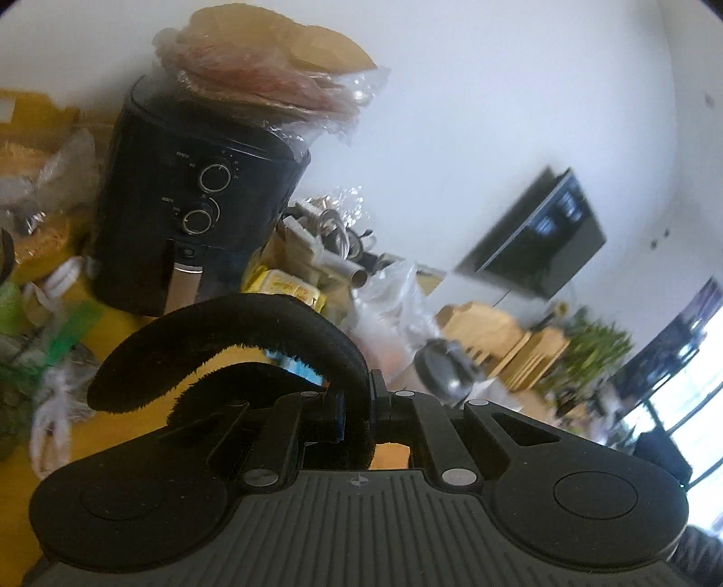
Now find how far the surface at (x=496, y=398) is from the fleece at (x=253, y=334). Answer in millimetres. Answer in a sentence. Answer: Between the fleece at (x=253, y=334) and the surface at (x=496, y=398), the distance is 906 mm.
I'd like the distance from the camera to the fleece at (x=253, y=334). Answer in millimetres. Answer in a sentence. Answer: The distance from the camera to the fleece at (x=253, y=334) is 111 mm.
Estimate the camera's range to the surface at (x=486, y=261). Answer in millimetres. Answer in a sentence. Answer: The distance between the lens and the surface at (x=486, y=261) is 1209 mm.
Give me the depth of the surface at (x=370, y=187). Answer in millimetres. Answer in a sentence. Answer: The distance between the lens and the surface at (x=370, y=187) is 889 mm.
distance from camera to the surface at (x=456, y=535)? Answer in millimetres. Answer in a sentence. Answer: The distance from the camera to the surface at (x=456, y=535) is 45 mm.
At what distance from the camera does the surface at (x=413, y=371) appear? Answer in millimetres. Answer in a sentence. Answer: Relative to the camera, the surface at (x=413, y=371) sits at a depth of 428 mm.
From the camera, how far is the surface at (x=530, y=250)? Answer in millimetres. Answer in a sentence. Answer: Seen from the camera, the surface at (x=530, y=250) lies at a depth of 1248 mm.
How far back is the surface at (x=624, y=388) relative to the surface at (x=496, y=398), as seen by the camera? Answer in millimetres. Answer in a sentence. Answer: Depth-wise, the surface at (x=624, y=388) exceeds the surface at (x=496, y=398) by 1586 mm.
